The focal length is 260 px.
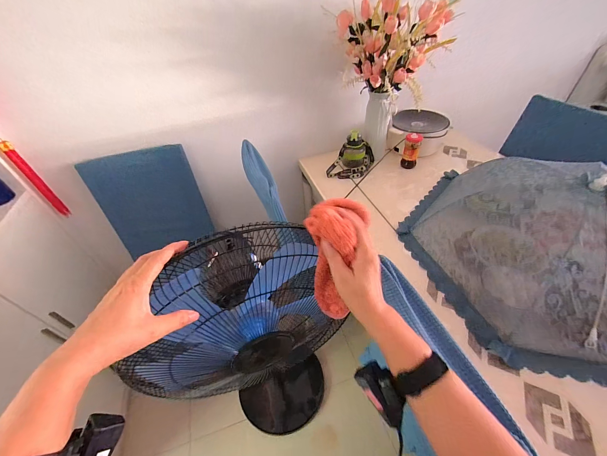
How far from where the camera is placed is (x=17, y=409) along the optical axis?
207 mm

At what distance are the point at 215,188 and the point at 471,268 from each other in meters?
1.104

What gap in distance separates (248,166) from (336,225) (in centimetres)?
61.1

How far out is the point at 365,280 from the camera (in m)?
0.331

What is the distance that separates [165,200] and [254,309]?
85.2 cm

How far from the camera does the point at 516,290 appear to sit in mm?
613

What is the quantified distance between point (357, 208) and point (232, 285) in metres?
0.266

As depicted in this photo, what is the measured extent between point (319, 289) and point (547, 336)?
0.568 meters

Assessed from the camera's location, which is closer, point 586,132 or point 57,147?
point 57,147

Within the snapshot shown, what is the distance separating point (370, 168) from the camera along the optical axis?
45.49 inches

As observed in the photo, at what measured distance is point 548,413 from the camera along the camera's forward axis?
508 millimetres

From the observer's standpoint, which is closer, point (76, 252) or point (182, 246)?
point (182, 246)

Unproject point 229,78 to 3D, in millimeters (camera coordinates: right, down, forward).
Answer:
(-297, -594, 1039)

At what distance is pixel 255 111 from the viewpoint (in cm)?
116.4

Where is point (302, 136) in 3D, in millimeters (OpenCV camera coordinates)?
(-3, -447, 1270)

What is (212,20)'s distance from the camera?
89.4 cm

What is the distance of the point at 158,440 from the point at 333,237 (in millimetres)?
1356

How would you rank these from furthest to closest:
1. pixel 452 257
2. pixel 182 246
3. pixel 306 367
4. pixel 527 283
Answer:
1. pixel 306 367
2. pixel 452 257
3. pixel 527 283
4. pixel 182 246

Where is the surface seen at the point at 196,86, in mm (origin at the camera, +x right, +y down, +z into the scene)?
(-412, -544, 1007)

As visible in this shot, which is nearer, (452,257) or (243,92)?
(452,257)

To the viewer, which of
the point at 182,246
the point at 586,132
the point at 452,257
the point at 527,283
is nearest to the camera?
the point at 182,246

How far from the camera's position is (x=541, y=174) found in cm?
72.8

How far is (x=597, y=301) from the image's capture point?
55.1cm
